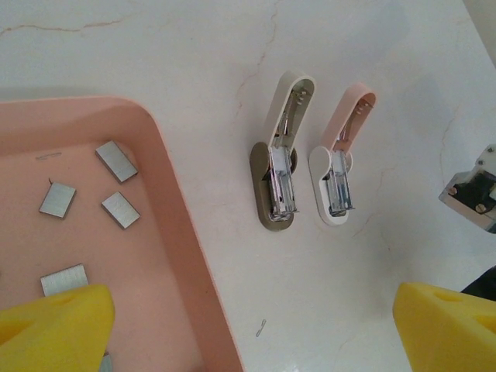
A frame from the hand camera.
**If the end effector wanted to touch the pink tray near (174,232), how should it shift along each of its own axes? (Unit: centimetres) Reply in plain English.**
In the end effector's own frame, reaching the pink tray near (174,232) takes a move of 4.4 centimetres to the left, 2.8 centimetres down and 7.6 centimetres forward.

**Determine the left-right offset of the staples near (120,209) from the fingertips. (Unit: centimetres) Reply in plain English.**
Measured sideways from the fingers, the position of the staples near (120,209) is 7.8 centimetres to the left.

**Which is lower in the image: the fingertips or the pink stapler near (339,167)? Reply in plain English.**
In the image, the fingertips appear lower than the pink stapler near (339,167).

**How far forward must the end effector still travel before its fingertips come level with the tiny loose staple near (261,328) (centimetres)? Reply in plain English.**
Ignoring sideways offset, the tiny loose staple near (261,328) is ahead of the fingertips along the tool axis by 7.3 centimetres.

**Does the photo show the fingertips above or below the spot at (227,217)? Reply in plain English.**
In the photo, the fingertips are below the spot at (227,217).

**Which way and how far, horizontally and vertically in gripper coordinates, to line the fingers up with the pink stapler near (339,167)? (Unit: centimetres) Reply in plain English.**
To line the gripper up with the pink stapler near (339,167) in its own frame, it should move 7.3 centimetres to the right and 2.5 centimetres down.

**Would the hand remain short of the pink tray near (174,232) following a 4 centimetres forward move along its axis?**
Yep

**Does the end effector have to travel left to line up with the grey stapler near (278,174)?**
Nope

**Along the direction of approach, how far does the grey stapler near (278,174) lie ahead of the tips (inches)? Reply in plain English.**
The forward offset of the grey stapler near (278,174) from the gripper's fingertips along the gripper's axis is 5.4 inches.

